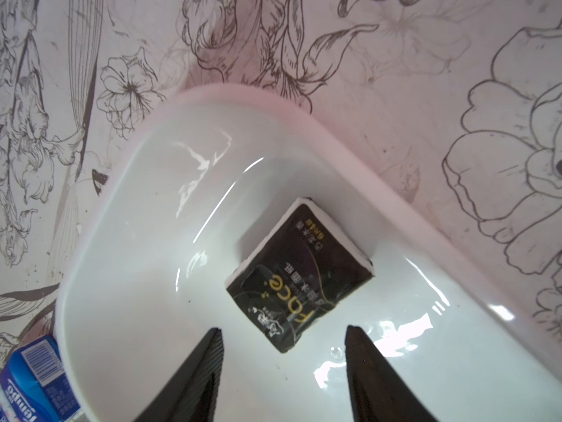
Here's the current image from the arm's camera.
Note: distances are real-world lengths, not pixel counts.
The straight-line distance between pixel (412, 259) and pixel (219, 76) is 141 millimetres.
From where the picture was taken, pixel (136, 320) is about 150 millimetres away.
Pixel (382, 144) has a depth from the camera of 115 millimetres.
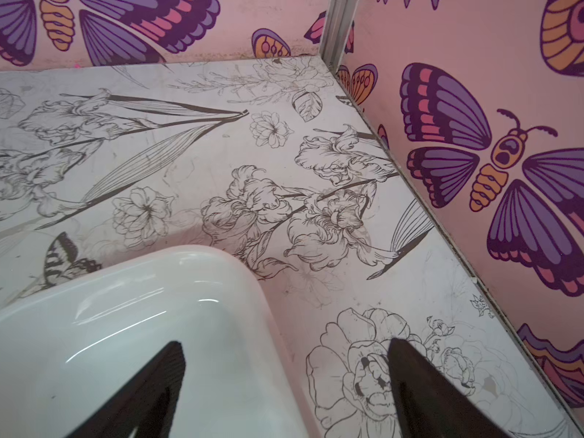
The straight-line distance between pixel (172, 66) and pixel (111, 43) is 92 millimetres.
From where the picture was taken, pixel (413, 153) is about 352 millimetres away.
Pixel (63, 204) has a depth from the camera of 226 millimetres.
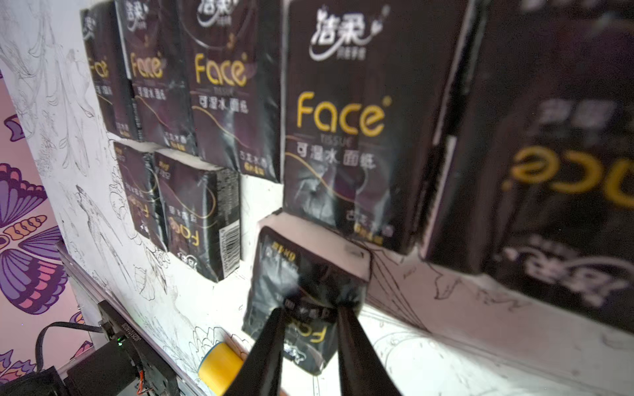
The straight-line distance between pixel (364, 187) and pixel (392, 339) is 76 millimetres.
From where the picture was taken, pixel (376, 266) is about 95 millimetres away.
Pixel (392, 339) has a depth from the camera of 101 millimetres.
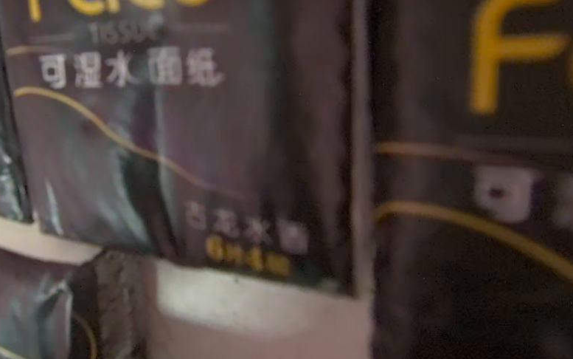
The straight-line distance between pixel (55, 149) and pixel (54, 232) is 14 millimetres.
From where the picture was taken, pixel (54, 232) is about 69 millimetres away.
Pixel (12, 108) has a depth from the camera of 63 millimetres.
